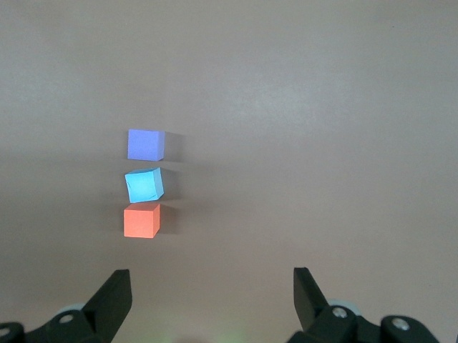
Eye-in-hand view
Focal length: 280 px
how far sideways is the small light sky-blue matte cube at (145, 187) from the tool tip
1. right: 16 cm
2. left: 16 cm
2
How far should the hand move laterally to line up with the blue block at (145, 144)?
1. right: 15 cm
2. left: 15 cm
2
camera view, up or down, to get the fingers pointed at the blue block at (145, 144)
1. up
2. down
1
